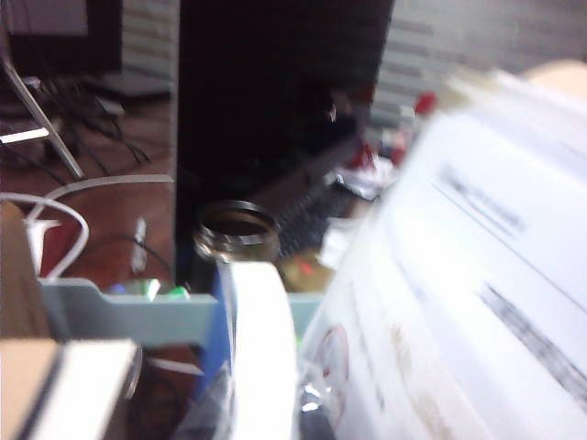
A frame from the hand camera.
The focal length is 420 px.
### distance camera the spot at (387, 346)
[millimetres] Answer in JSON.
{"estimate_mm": 150}

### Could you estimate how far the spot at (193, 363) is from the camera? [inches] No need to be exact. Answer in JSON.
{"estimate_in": 17}

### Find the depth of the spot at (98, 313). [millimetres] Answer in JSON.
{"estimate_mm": 241}

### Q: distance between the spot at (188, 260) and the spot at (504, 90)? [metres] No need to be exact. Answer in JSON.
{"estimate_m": 0.31}

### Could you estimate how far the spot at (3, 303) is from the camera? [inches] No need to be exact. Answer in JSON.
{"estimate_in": 6}

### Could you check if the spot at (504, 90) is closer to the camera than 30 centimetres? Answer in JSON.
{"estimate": true}

